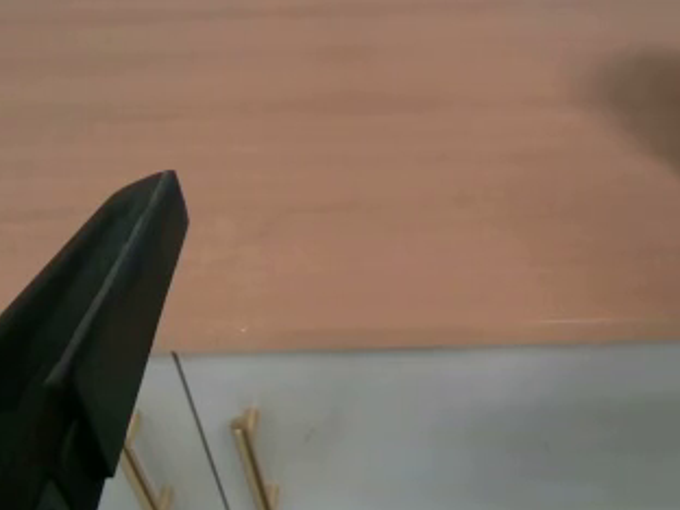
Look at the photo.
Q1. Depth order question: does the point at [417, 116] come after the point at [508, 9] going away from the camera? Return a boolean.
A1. false

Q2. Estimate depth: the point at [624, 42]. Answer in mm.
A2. 671 millimeters

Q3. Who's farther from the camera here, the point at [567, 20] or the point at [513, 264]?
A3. the point at [567, 20]

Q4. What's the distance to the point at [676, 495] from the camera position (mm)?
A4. 555 millimeters

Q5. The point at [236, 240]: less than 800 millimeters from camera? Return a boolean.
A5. true

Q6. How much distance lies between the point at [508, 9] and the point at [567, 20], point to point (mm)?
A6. 65 millimeters

